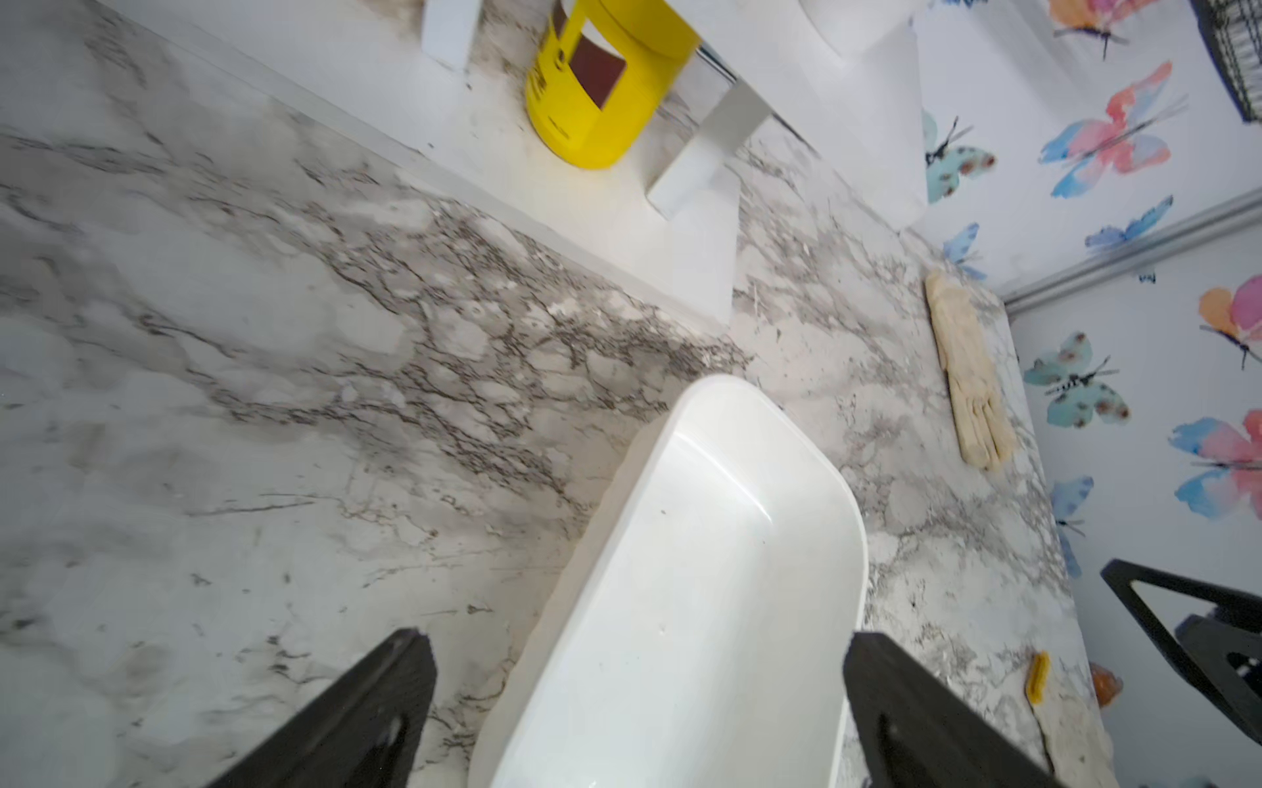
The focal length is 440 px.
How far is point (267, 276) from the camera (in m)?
0.199
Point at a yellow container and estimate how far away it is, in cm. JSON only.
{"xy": [615, 50], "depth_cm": 21.9}
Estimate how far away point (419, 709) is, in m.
0.096
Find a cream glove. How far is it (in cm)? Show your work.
Location: (983, 431)
Edges: (935, 271), (995, 468)
Apparent size = sqrt((995 - 935)^2 + (468 - 271)^2) = 206 px
True size ≈ 23.8 cm
Depth = focal length * true size / apparent size = 440 * 23.8 / 206 = 50.8 cm
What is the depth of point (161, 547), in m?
0.161
